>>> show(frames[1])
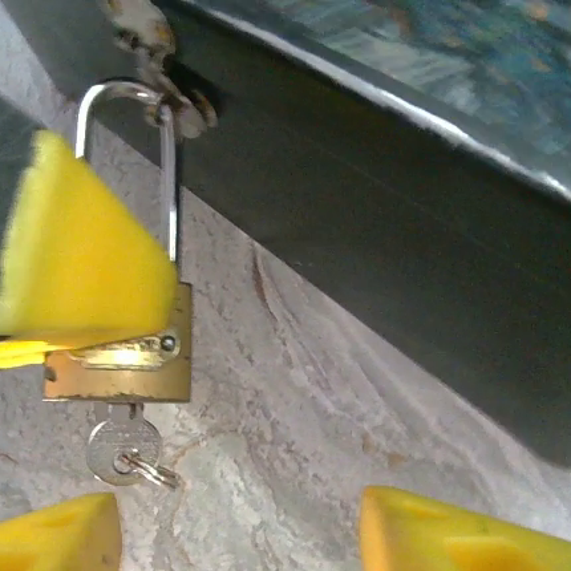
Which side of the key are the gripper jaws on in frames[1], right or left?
right
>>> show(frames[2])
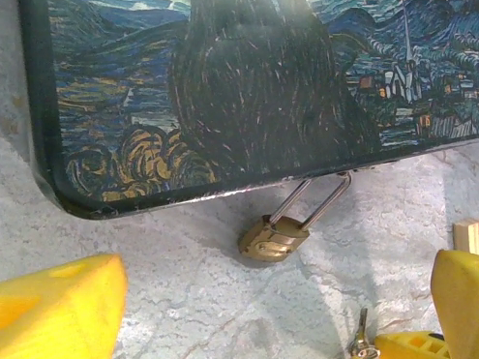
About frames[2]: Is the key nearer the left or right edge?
right
